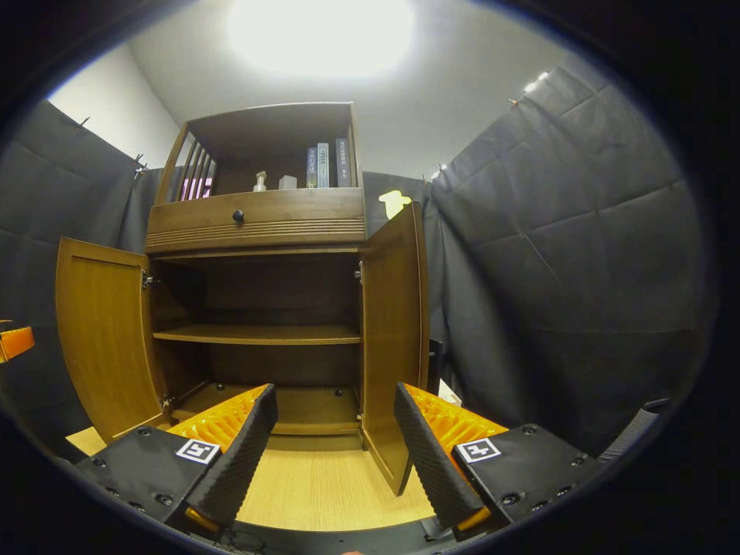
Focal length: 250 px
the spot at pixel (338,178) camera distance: 68.4 centimetres
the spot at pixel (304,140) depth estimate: 78.6 centimetres
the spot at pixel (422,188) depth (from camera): 159.6 centimetres
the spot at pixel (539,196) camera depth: 67.9 centimetres
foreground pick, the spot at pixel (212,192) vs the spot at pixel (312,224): the spot at pixel (312,224)
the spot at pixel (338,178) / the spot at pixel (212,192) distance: 56.9 centimetres
